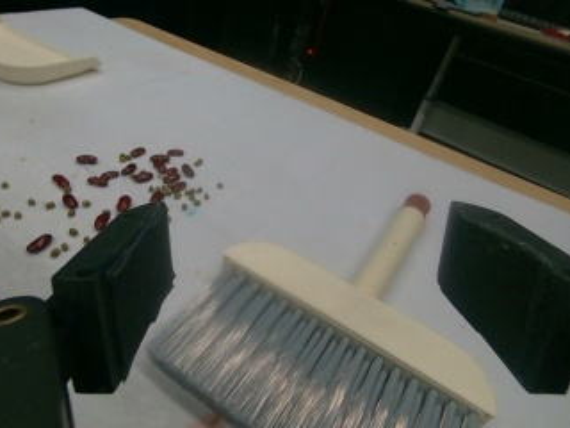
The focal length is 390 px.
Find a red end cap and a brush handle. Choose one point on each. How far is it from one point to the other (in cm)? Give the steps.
Red end cap: pixel (415, 200), depth ≈ 33.3 cm
Brush handle: pixel (374, 277), depth ≈ 26.4 cm
Offset across the image ≈ 7.6 cm
Depth offset = 33.3 − 26.4 = 6.9 cm
Straight-line distance = √(offset across the image² + depth offset²) = √(7.6² + 6.9²) = 10.3 cm
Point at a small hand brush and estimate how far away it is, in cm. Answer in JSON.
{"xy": [287, 348], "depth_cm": 19.5}
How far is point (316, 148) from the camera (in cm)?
40.6
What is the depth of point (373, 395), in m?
0.181
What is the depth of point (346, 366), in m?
0.191
